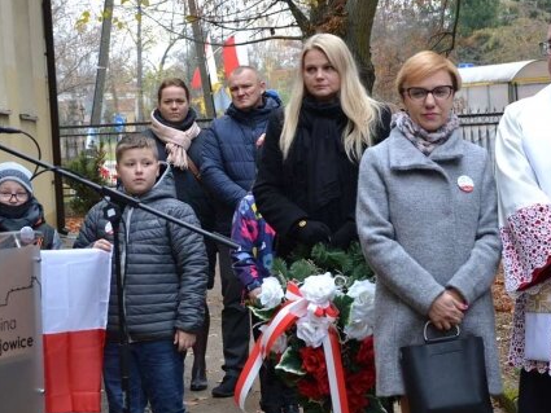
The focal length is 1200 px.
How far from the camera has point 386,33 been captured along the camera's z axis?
149 feet

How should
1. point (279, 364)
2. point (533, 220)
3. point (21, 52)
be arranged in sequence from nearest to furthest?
point (533, 220) < point (279, 364) < point (21, 52)

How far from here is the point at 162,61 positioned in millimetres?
46901

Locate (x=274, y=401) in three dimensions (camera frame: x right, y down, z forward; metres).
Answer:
(-0.01, 1.20, 7.39)

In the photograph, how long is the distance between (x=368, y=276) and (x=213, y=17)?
9.79 meters

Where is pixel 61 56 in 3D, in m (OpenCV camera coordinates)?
(-9.98, -7.02, 55.84)

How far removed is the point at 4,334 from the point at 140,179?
195 cm

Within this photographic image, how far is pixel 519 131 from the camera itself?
440 centimetres

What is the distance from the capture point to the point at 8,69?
1484 centimetres

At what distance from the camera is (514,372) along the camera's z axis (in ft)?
26.7

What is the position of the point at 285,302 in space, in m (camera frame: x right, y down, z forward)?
(0.04, 0.39, 4.96)

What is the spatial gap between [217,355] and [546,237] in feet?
19.0

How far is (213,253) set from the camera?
337 inches

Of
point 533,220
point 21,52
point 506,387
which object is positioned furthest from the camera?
point 21,52

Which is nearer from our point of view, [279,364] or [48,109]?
[279,364]

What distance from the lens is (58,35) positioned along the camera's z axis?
52777 mm

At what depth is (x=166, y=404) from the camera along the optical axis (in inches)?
223

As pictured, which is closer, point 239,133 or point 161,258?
point 161,258

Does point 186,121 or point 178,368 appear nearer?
point 178,368

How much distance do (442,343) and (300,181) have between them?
1133 mm

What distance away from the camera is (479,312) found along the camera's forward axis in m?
4.70

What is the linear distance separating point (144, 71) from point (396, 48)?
24600 mm

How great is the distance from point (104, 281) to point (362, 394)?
1.31 metres
